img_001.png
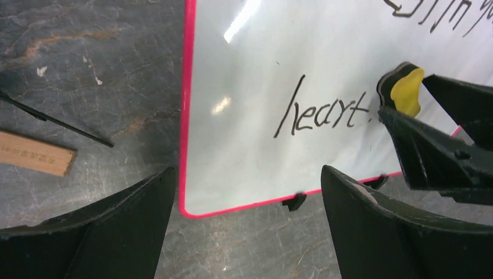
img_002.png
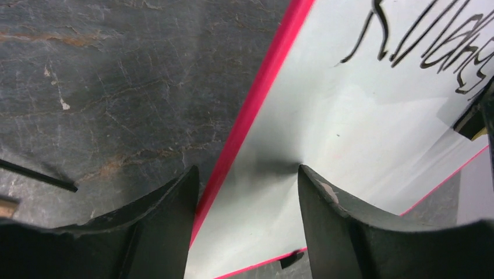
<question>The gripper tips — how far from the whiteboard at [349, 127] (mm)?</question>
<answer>65 mm.</answer>
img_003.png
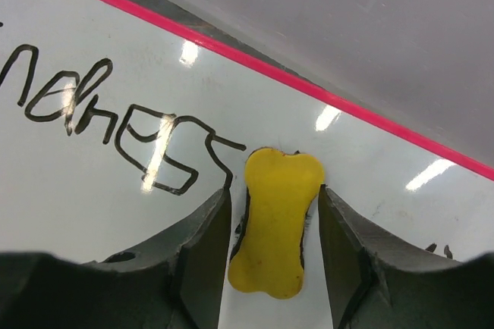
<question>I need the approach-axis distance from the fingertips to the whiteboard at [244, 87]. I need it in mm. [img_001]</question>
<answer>70 mm.</answer>
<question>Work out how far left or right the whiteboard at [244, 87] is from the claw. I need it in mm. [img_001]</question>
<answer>Left: 2 mm.</answer>
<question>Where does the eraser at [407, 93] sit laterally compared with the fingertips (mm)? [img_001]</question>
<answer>Right: 154 mm.</answer>
